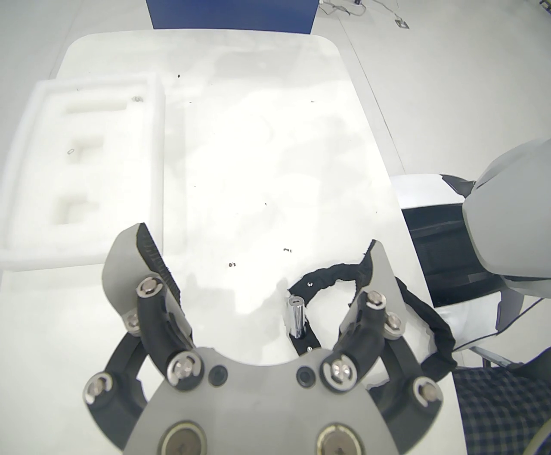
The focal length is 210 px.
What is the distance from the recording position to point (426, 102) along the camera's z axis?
1.403 metres

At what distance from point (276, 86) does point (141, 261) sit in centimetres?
44.4

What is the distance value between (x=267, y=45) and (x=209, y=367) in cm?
60.0

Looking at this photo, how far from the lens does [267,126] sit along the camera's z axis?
1.209 ft

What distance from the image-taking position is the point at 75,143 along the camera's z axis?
281mm

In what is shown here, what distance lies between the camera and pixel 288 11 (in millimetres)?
459

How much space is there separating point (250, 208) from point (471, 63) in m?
2.884

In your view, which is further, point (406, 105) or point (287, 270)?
point (406, 105)

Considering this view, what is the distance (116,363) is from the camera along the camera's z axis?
0.240ft

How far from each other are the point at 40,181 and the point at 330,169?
42.9 cm

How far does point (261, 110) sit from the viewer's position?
380mm

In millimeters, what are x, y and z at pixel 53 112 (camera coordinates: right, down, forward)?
(-326, -186, 289)

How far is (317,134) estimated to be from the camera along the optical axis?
0.376 meters

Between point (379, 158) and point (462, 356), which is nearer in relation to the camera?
point (379, 158)

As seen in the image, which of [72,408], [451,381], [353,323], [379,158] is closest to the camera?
[353,323]

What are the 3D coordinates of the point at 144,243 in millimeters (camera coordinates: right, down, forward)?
(-59, 6, 101)

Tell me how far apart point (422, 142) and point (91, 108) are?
5.424 feet

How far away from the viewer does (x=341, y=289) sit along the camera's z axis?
0.945ft

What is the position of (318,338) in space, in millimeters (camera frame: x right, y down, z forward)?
(72, 138, 264)

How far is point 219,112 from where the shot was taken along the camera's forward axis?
366mm

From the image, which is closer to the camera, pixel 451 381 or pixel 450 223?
pixel 451 381

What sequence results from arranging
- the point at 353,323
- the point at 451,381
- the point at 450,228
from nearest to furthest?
the point at 353,323 → the point at 451,381 → the point at 450,228

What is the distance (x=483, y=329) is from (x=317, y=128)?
71.7cm
